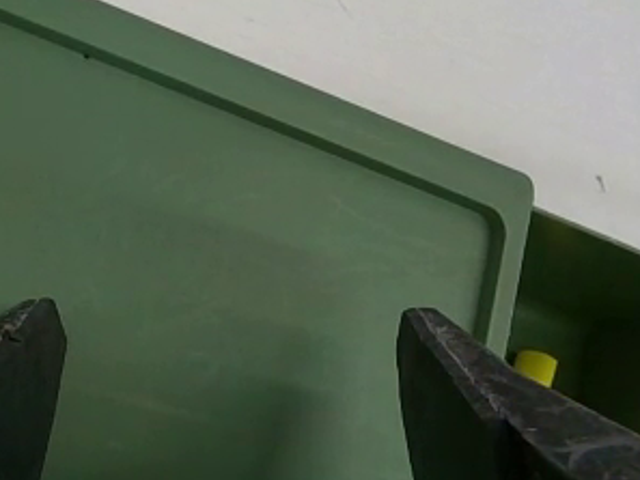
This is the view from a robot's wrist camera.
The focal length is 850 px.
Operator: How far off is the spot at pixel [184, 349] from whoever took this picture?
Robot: The spot at pixel [184, 349] sits about 158 millimeters away.
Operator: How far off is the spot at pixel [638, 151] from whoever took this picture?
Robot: The spot at pixel [638, 151] sits about 506 millimeters away.
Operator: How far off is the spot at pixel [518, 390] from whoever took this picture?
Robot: The spot at pixel [518, 390] sits about 103 millimeters away.
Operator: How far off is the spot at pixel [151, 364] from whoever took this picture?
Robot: The spot at pixel [151, 364] sits about 155 millimeters away.
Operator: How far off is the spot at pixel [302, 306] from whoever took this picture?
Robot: The spot at pixel [302, 306] sits about 169 millimeters away.
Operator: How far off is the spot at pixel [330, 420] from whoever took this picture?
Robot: The spot at pixel [330, 420] sits about 167 millimeters away.
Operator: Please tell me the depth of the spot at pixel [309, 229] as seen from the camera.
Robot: Its depth is about 172 millimeters.
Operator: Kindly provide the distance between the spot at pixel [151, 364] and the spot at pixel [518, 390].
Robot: roughly 76 millimeters
